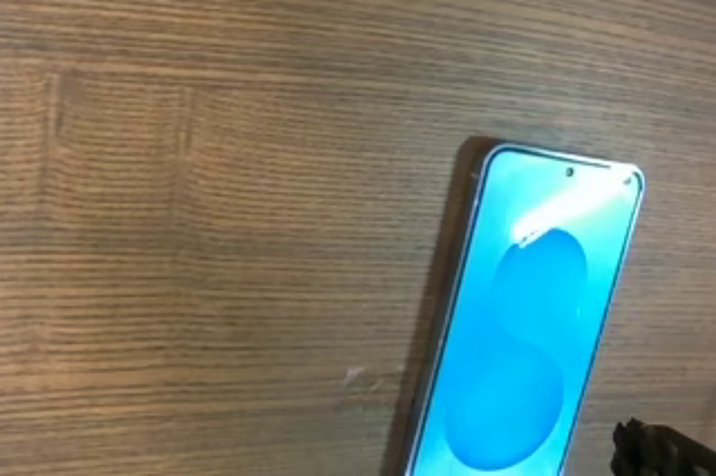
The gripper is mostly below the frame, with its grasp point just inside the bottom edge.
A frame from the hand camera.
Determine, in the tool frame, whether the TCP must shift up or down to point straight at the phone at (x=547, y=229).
Down.
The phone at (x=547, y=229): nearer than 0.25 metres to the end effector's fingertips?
Yes.
